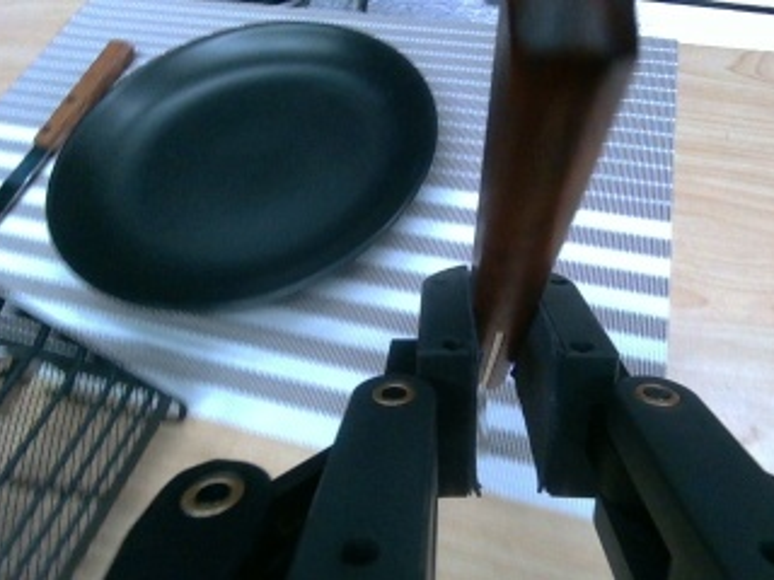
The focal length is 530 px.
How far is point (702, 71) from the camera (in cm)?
32.1
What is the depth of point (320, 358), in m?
0.25
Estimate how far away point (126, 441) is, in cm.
23.3
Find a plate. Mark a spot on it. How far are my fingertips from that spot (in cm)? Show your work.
Where the fingertips would meet: at (483, 320), depth ~ 11.2 cm
Plate: at (235, 158), depth ~ 30.5 cm
Ahead = object depth - fingertip depth = 30.5 - 11.2 = 19.3 cm
Right of the fingertips ~ -12.9 cm
Down from the fingertips ~ -8.3 cm
Total distance = sqrt(ahead**2 + right**2 + down**2) = sqrt(19.3**2 + (-12.9)**2 + (-8.3)**2) = 24.7 cm
